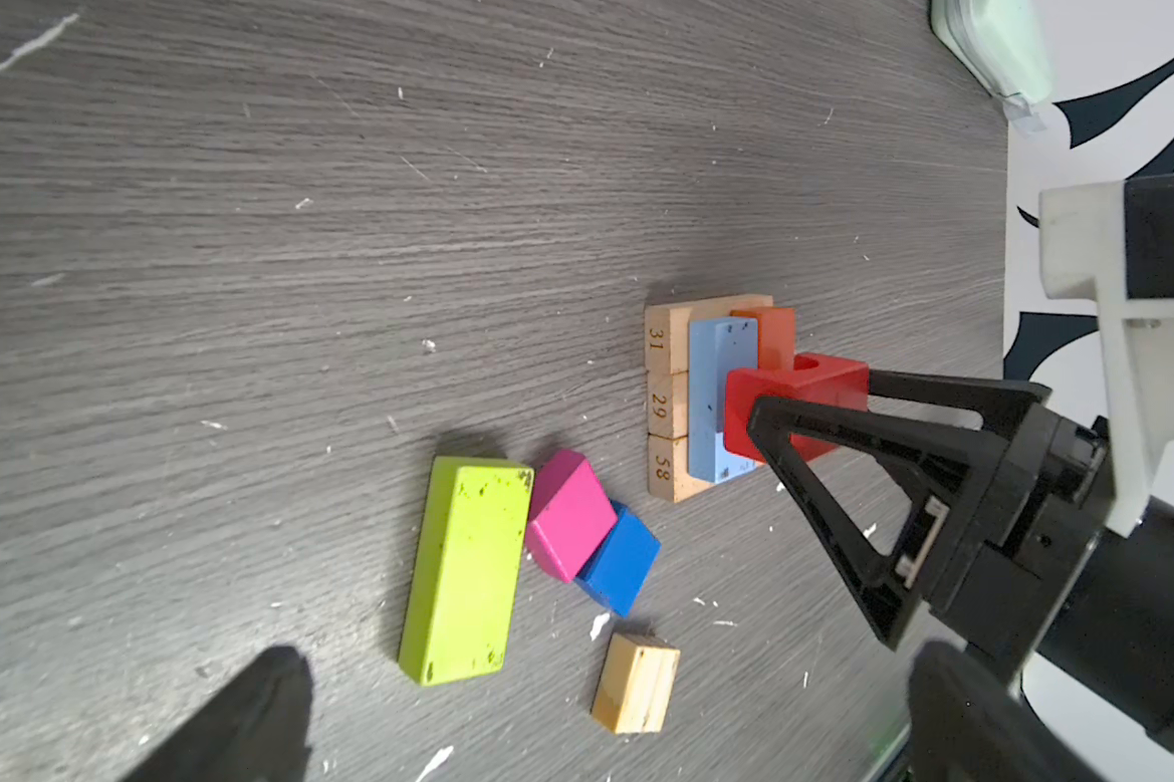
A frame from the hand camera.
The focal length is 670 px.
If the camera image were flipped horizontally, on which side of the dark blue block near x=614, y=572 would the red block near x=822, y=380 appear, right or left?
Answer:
Left
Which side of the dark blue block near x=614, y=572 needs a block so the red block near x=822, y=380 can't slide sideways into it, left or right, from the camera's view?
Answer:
Right
